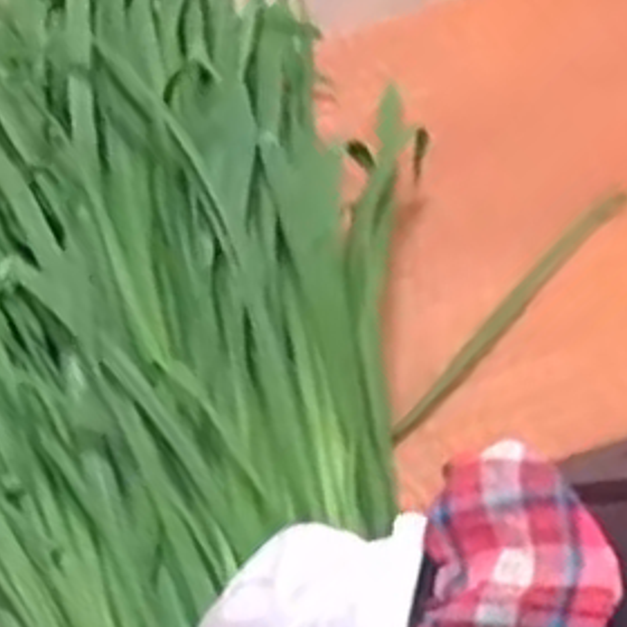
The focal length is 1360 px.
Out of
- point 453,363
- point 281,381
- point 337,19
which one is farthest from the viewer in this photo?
point 337,19

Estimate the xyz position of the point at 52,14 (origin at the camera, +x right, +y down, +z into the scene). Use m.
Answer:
(-0.113, -0.128, 0.597)

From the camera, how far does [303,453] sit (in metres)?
0.50

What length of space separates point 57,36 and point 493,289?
22.1cm

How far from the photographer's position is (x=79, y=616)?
492mm

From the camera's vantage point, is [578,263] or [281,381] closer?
[281,381]

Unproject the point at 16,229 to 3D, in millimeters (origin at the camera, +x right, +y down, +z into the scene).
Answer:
(-122, -35, 559)

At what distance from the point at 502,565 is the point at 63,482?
222mm

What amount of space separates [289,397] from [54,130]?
0.525ft

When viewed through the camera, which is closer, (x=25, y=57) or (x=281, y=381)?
(x=281, y=381)

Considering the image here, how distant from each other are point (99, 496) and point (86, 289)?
84 mm

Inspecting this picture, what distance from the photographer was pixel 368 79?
66.9cm

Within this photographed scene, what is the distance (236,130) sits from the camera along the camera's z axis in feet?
1.84

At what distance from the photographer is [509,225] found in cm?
64.1

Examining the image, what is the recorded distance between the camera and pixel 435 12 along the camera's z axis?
2.251 feet

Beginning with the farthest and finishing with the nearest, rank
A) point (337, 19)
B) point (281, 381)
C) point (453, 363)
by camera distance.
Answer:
point (337, 19), point (453, 363), point (281, 381)

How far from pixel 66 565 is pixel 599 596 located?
0.24 metres

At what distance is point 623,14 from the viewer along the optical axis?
702 mm

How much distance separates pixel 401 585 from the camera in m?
0.36

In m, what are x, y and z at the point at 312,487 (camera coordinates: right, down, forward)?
(0.000, 0.064, 0.498)

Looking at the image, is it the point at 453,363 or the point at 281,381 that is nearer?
the point at 281,381

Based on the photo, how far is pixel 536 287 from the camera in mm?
628

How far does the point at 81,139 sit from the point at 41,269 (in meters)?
0.07
